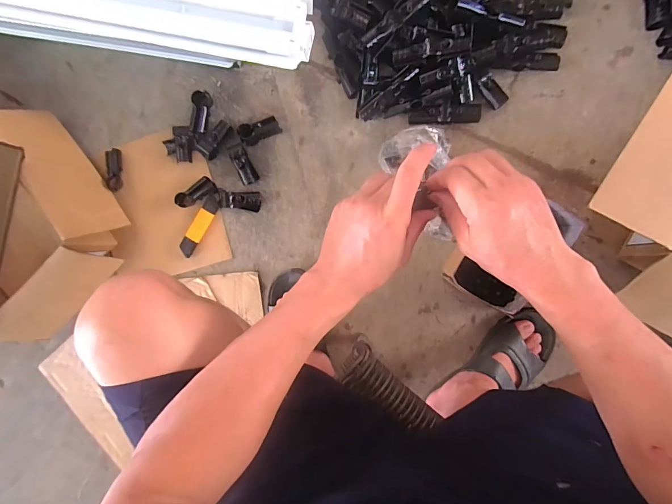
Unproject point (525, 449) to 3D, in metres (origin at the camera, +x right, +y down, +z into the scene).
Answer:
(0.211, 0.219, 0.404)

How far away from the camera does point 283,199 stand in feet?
2.43

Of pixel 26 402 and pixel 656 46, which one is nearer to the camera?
pixel 656 46

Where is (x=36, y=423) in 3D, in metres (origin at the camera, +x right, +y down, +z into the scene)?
(-0.701, 0.400, 0.850)

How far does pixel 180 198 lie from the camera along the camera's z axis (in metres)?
0.74

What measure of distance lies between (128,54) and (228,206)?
1.379 ft

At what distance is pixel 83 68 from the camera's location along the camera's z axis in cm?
80.2

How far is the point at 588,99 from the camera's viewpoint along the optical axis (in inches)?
26.84

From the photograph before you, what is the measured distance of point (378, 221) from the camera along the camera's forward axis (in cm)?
32.9

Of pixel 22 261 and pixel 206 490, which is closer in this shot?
pixel 206 490

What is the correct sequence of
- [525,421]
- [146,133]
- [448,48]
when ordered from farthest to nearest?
[146,133] → [448,48] → [525,421]

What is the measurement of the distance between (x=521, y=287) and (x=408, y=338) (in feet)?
1.37

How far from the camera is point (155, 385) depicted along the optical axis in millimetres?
352

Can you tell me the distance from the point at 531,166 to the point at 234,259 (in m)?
0.61

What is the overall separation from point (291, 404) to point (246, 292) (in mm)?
352

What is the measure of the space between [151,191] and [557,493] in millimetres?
806

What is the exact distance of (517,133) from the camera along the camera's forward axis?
69.2cm

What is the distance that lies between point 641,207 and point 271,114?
2.153 feet

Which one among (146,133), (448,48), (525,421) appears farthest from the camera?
(146,133)

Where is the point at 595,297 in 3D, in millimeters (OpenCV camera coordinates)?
(216, 38, 303)

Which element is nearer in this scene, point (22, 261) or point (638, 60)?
point (638, 60)

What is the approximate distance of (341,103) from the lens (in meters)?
0.73

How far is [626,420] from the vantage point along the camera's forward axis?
28.7cm
